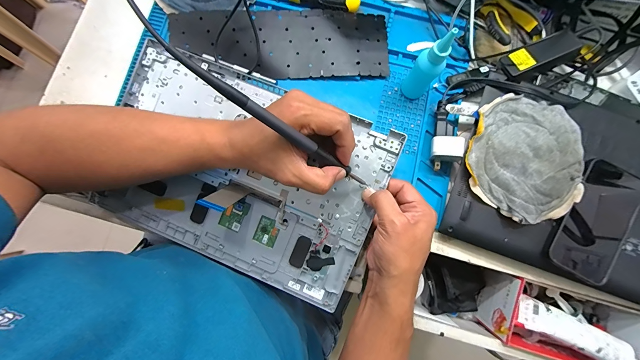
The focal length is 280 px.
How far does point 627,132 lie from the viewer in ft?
1.244

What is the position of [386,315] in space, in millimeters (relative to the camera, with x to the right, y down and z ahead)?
(71, 145, 298)

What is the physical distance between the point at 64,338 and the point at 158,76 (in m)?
0.312

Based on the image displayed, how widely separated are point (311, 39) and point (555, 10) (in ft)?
1.212

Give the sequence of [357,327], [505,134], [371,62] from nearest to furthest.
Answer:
[357,327], [505,134], [371,62]

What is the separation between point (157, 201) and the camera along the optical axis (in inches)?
14.96

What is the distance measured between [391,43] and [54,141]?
16.65 inches

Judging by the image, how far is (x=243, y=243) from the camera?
1.192 ft

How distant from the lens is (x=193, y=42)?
41.5 centimetres

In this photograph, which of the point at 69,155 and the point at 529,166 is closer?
the point at 69,155

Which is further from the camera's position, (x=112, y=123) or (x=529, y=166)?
(x=529, y=166)

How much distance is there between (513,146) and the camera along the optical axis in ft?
1.171

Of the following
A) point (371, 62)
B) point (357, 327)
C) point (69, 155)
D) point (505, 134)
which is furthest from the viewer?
point (371, 62)

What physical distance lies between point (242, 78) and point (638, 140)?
53.6 centimetres

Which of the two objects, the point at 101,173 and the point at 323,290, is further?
the point at 323,290

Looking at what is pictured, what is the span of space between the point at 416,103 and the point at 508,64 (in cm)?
13.1

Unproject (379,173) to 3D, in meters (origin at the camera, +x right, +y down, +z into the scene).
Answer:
(0.073, -0.008, 0.343)

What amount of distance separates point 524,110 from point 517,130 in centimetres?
2.8

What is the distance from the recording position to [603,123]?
0.385 meters

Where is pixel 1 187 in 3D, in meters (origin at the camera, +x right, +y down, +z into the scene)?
(-0.293, 0.007, 0.257)

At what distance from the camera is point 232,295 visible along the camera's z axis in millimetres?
312

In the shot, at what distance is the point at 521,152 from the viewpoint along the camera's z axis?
35.5cm

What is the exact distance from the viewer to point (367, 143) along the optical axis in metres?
0.343
